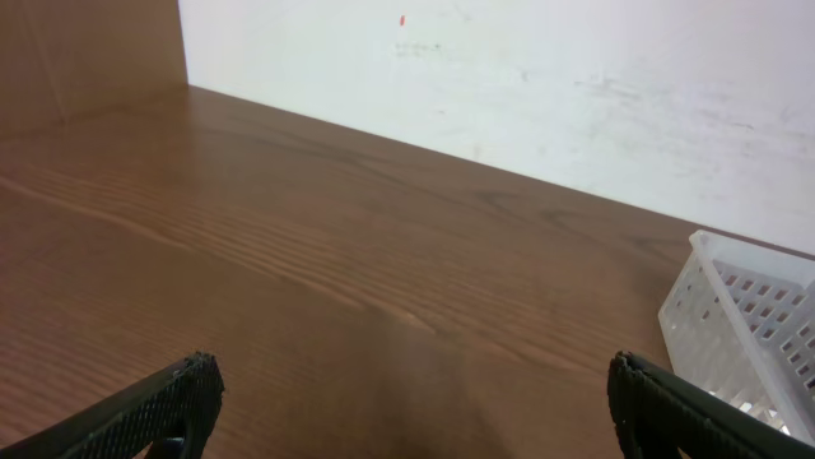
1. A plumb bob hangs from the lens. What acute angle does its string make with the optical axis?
56 degrees.
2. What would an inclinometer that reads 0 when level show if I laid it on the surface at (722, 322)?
83 degrees.
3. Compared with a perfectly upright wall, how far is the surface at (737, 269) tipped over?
8 degrees.
